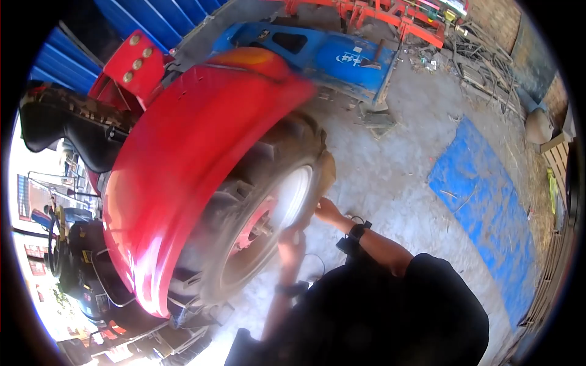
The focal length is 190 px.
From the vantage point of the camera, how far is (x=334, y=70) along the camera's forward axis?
1153mm

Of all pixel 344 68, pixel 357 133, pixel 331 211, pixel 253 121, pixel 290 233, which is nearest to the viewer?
pixel 253 121

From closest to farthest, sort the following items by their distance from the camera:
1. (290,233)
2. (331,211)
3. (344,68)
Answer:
(290,233)
(331,211)
(344,68)

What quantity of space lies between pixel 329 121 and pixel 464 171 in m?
1.50

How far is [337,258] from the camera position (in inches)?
56.97

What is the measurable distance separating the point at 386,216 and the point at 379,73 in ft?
3.55

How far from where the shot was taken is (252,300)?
1.46 meters

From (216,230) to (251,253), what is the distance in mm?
744

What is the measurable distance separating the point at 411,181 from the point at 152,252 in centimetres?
170.6

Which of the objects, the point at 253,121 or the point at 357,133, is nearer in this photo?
the point at 253,121

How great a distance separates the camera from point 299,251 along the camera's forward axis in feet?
1.58

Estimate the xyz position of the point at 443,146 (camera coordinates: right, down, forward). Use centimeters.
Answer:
(146.1, -37.2, 140.4)

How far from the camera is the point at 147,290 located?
0.950 ft

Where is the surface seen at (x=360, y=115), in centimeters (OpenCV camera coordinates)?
(59.7, -62.4, 156.7)

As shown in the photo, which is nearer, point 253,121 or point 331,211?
point 253,121

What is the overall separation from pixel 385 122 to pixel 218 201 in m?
1.50

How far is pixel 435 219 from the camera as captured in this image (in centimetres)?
131.7

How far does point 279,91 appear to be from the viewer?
0.42m

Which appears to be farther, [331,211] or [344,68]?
[344,68]

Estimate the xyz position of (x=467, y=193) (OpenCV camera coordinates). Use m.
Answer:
(1.734, 0.094, 1.284)

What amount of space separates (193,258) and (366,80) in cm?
134.7

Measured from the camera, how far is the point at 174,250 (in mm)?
292

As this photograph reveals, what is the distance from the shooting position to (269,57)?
41.9 centimetres
